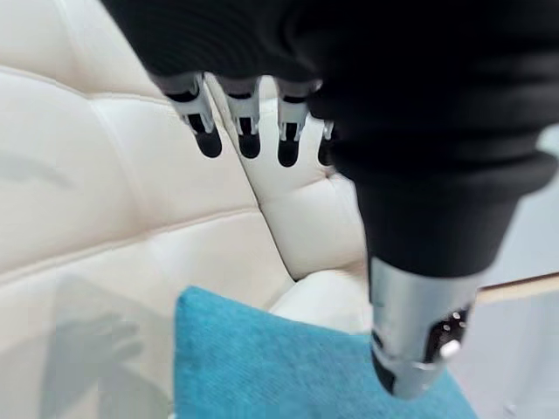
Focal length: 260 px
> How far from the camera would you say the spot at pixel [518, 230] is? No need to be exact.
68 cm
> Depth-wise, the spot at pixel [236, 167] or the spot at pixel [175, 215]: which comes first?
the spot at pixel [175, 215]
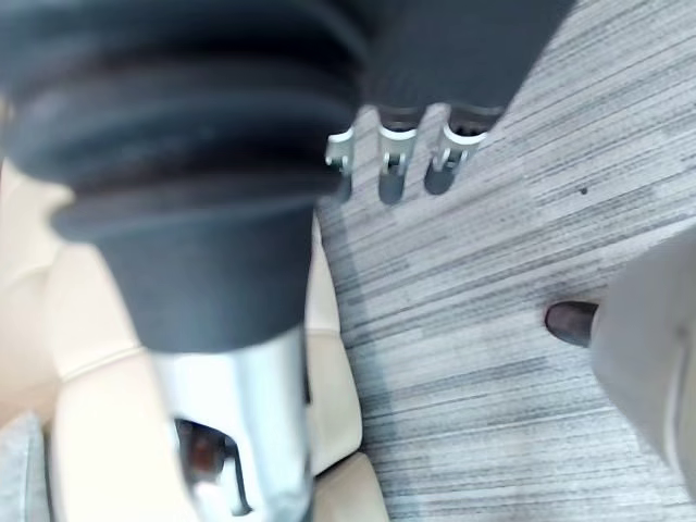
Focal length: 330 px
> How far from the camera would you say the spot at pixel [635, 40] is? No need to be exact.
50 cm
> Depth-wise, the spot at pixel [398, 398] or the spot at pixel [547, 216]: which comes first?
the spot at pixel [547, 216]
